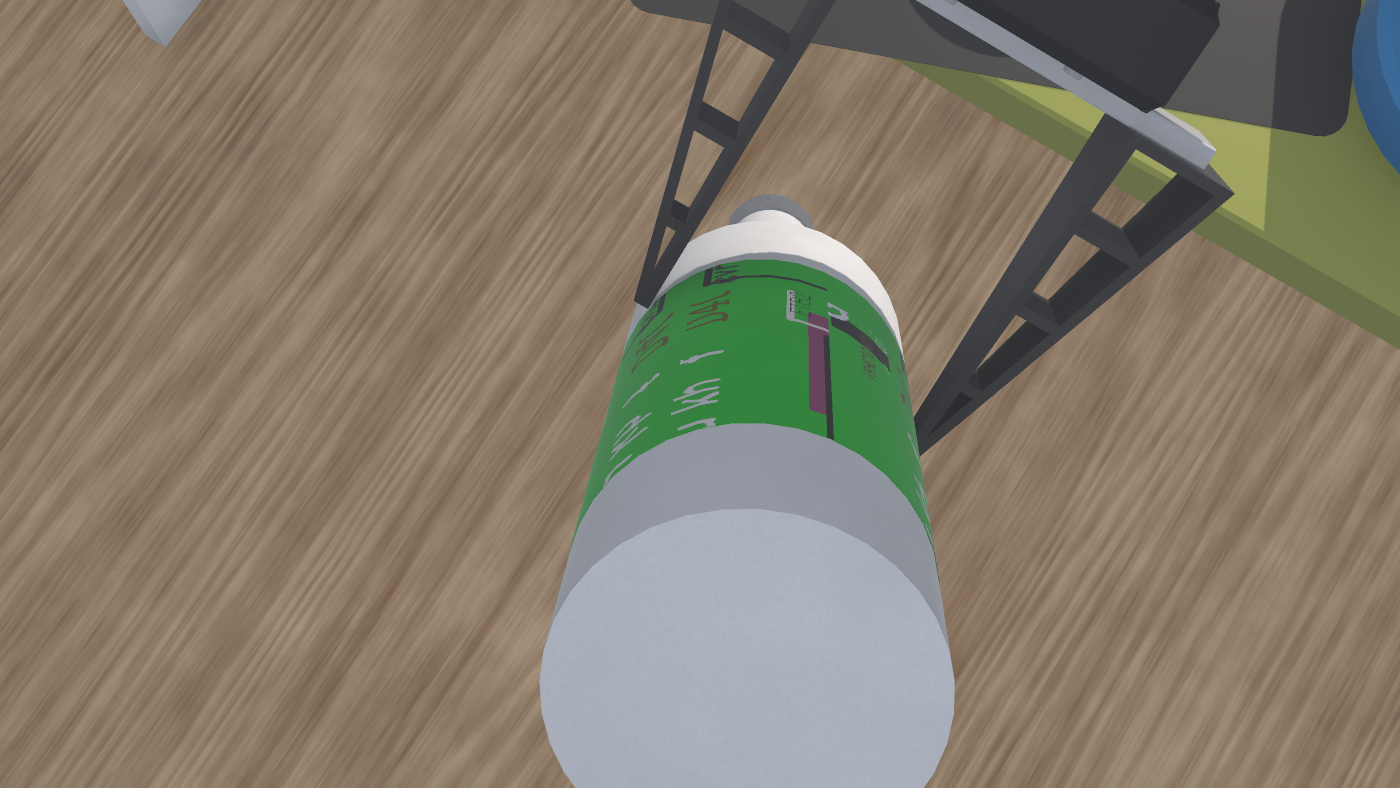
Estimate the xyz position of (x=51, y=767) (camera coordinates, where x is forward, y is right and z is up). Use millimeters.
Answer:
(1296, -464, -268)

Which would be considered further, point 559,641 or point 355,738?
point 355,738

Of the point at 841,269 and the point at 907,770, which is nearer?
the point at 907,770

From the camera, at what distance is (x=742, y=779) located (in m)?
0.34

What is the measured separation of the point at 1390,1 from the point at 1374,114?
4.3cm

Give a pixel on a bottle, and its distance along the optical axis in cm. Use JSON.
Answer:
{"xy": [754, 536], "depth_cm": 31.9}

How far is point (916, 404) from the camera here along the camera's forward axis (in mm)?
1365

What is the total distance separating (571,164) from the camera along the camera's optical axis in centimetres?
141.4

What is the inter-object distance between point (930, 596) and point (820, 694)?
0.03 meters

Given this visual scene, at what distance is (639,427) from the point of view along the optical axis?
375 millimetres

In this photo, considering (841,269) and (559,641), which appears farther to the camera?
(841,269)

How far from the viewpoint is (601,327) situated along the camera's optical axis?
1380 mm

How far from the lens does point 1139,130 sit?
431mm

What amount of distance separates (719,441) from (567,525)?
3.291ft

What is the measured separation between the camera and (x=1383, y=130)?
69.6 centimetres

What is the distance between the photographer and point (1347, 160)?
0.71m

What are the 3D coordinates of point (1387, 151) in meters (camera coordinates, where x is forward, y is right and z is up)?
(0.700, 0.266, 0.094)

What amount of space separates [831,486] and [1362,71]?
45.9 cm
